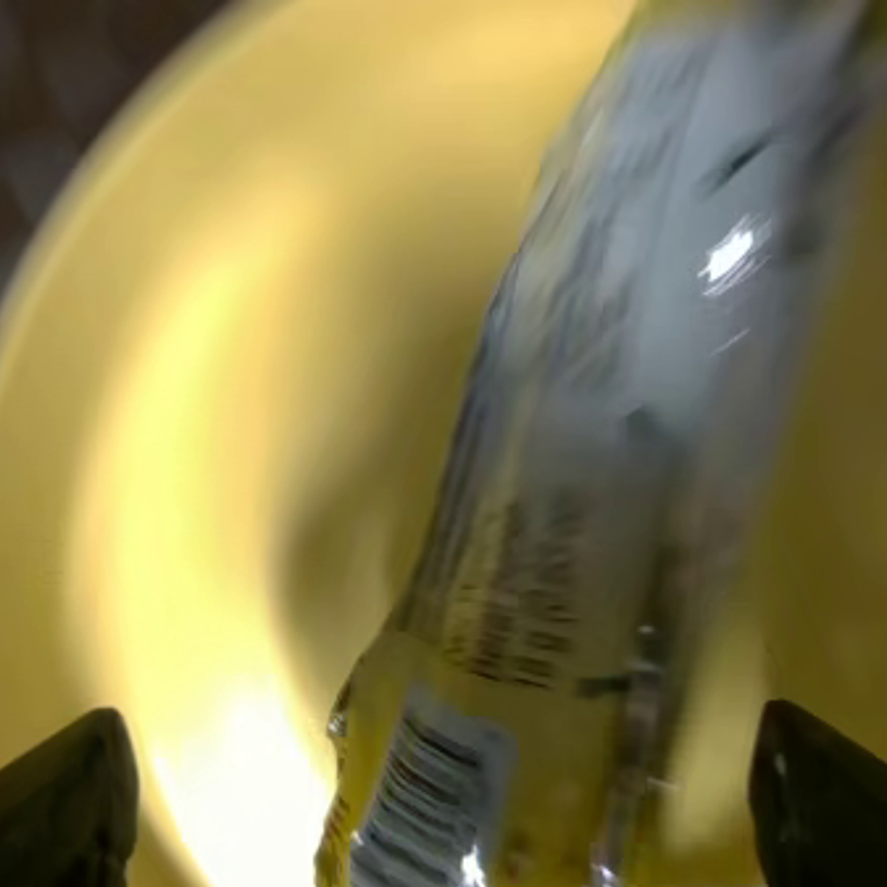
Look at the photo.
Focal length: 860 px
Query: In end-effector terms, how much left/right and up/down until the tool tip points at the yellow plate at <175, 527> (centimeters)? Use a full sentence.
Result: In the wrist camera view, aligning the jaws with the yellow plate at <175, 527> takes a move of 3.6 centimetres left and 1.3 centimetres up.
Query: depth from camera for the yellow plate at <175, 527>
Use centimeters. Use a full sentence.
Result: The range from the camera to the yellow plate at <175, 527> is 12.1 centimetres.
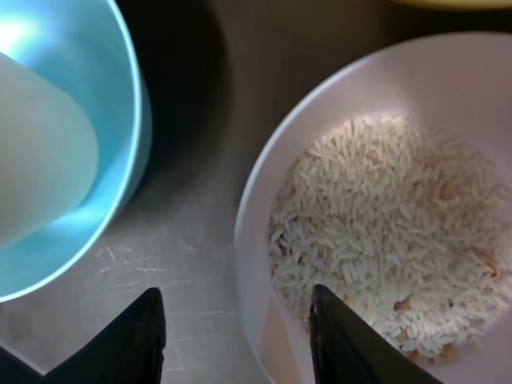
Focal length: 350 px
Query: In end-effector terms, how much left/right and up/down until the tool tip points at the rice crumbs at <394, 235> (centimeters)? Use a full sentence.
Result: In the wrist camera view, aligning the jaws with the rice crumbs at <394, 235> takes a move of 6.3 centimetres right and 0.1 centimetres up.
Query: depth from camera for the rice crumbs at <394, 235>
Use centimeters. Use a full sentence.
Result: The range from the camera to the rice crumbs at <394, 235> is 13.2 centimetres.
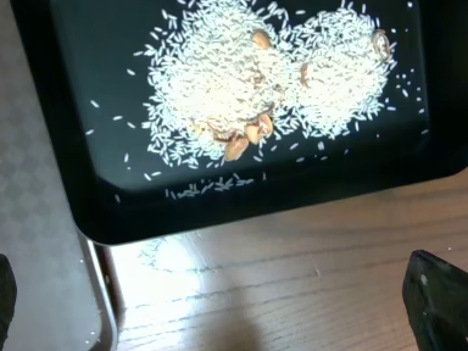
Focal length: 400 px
Query: In end-effector terms, how much left/right and up/down until the tool tip points at the black tray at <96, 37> (centimeters)? Use a full sentence.
Result: In the wrist camera view, aligning the jaws with the black tray takes a move of 7.3 centimetres left and 2.4 centimetres up.
Query: depth from camera for the black tray
Use centimeters. Use a full sentence.
Result: The range from the camera to the black tray is 27.2 centimetres.
